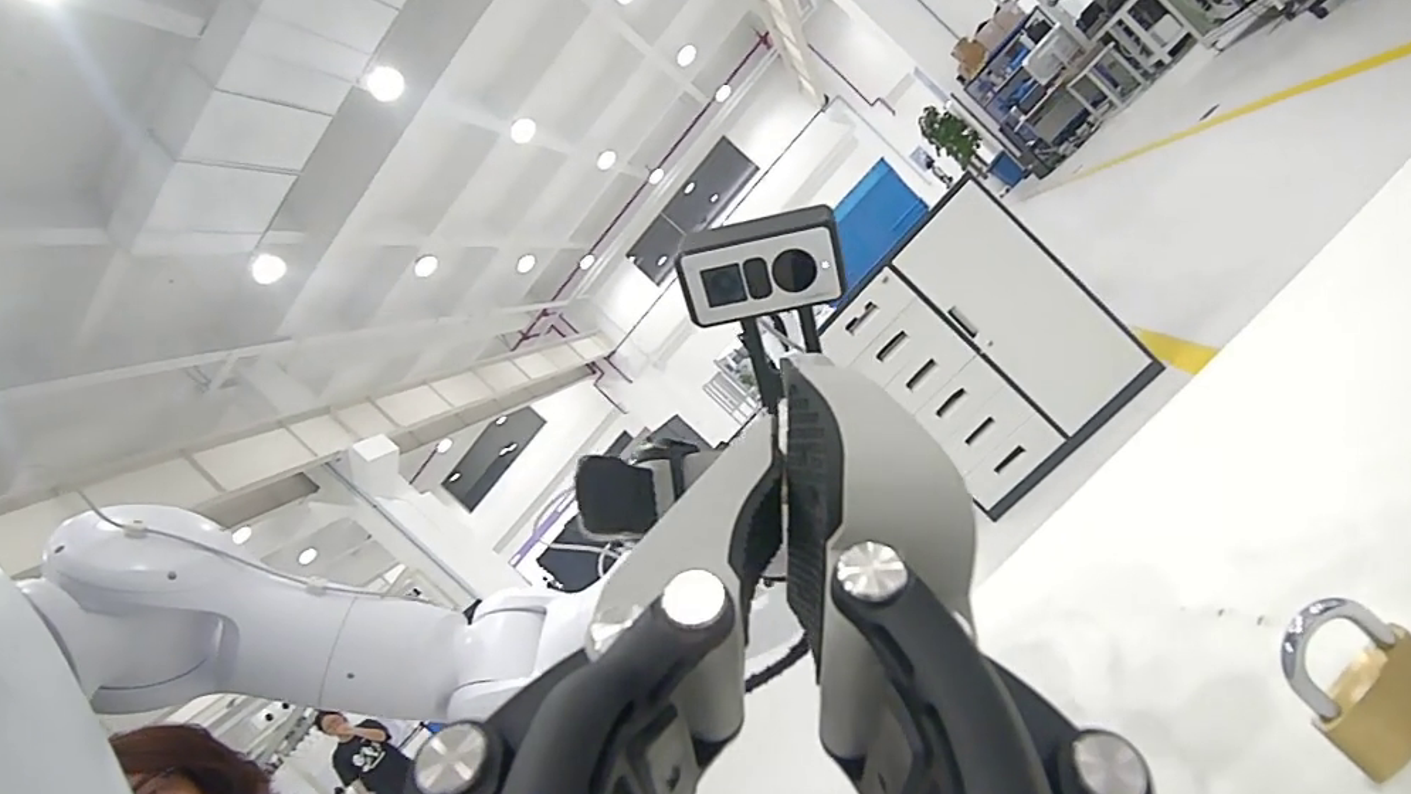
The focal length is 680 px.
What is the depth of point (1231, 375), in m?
0.463
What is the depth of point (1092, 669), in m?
0.375
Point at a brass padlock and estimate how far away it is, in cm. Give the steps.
Location: (1376, 684)
Endpoints: (1315, 725), (1409, 632)
Apparent size = √((1409 - 1315)² + (725 - 632)²) = 132 px
Real size ≈ 4.3 cm
Distance = focal length · real size / apparent size = 680 · 4.3 / 132 = 22.2 cm
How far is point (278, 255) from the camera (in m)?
3.893
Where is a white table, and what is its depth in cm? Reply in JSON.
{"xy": [1398, 338], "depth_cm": 35.6}
